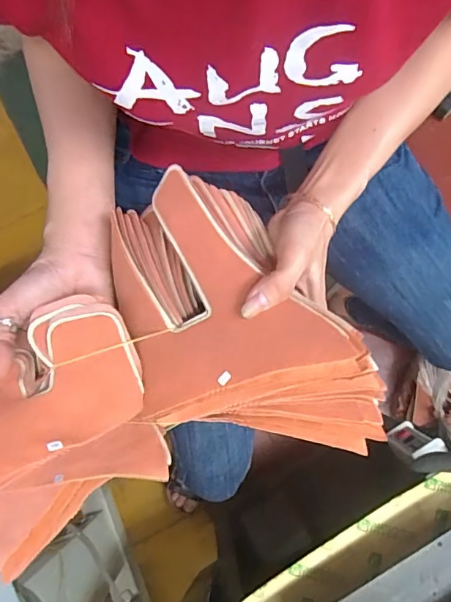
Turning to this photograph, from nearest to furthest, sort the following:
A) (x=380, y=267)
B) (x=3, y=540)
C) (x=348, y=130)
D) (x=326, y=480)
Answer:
1. (x=3, y=540)
2. (x=348, y=130)
3. (x=380, y=267)
4. (x=326, y=480)

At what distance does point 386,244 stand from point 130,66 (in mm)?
351

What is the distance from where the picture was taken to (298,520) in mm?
826

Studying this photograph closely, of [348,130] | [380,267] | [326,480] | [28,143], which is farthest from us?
[28,143]

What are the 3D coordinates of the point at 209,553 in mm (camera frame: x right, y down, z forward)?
(-34, 540, 1009)

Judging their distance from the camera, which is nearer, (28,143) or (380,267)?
(380,267)

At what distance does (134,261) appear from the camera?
0.36 m

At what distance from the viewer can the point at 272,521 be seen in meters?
0.84

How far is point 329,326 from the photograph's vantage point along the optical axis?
1.000 feet

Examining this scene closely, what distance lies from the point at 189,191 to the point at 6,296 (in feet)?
0.50

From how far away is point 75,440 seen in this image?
12.05 inches

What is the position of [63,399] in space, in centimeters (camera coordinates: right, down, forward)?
(-10.8, 6.6, 32.1)

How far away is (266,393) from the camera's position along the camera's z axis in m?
0.31

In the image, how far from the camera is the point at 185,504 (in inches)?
39.75

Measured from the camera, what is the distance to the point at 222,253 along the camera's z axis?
355mm

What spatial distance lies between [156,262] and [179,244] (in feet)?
0.08

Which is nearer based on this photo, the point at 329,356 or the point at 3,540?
the point at 329,356

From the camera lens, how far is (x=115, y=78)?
0.957ft

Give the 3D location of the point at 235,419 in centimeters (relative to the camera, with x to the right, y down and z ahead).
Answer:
(0.7, 8.2, 32.8)

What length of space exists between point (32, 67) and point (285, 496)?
763 millimetres

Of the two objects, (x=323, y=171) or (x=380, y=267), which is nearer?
(x=323, y=171)

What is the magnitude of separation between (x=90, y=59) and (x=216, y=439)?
42.6 cm

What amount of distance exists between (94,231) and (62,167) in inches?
2.33
